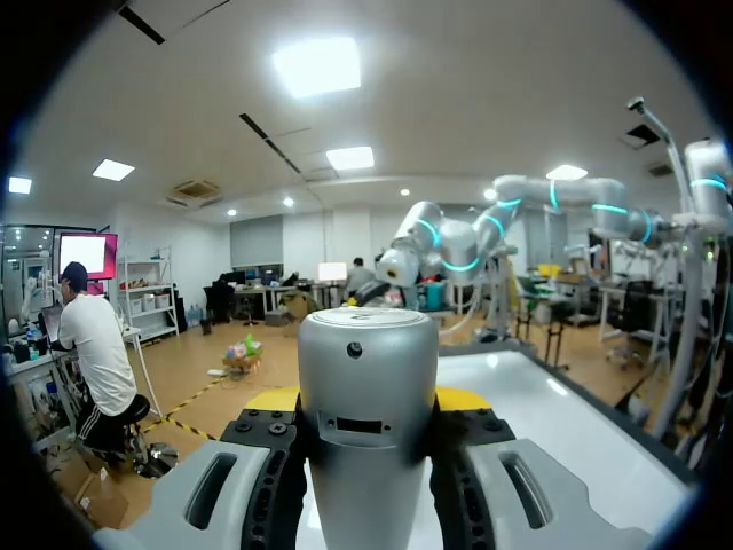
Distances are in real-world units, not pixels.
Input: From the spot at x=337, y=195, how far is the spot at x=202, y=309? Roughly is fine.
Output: Just about 3.88 m.
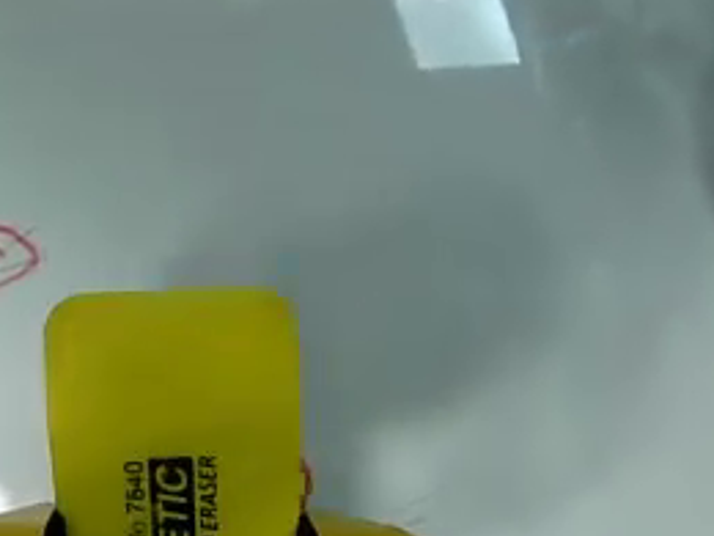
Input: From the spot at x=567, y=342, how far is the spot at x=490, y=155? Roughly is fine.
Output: Just about 0.07 m.
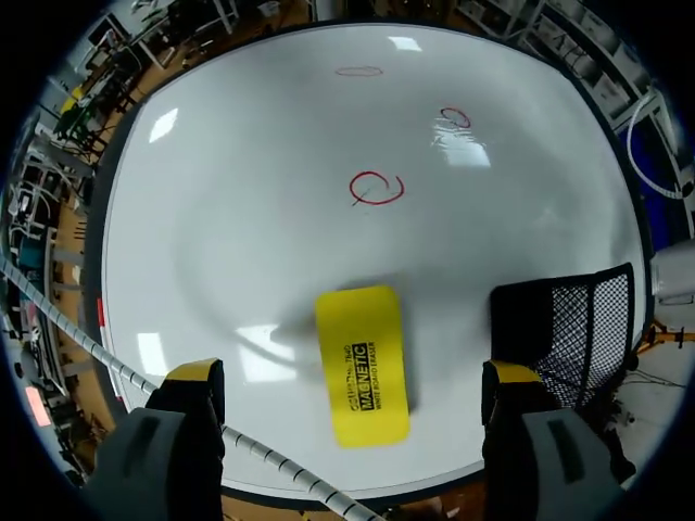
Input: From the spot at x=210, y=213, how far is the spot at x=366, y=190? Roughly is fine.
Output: Just about 0.13 m.
